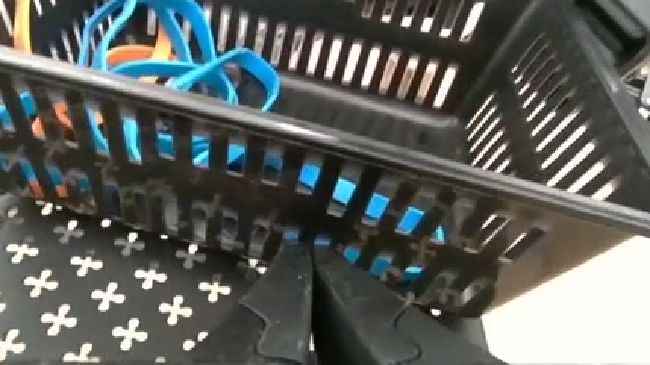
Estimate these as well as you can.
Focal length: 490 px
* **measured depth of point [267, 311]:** 73 millimetres.
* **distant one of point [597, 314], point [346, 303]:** Point [597, 314].
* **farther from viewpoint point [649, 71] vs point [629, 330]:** Point [649, 71].
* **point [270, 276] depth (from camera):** 87 millimetres.
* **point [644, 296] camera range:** 354 millimetres.
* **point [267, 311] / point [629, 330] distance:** 330 millimetres.
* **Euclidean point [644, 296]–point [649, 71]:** 348 millimetres.
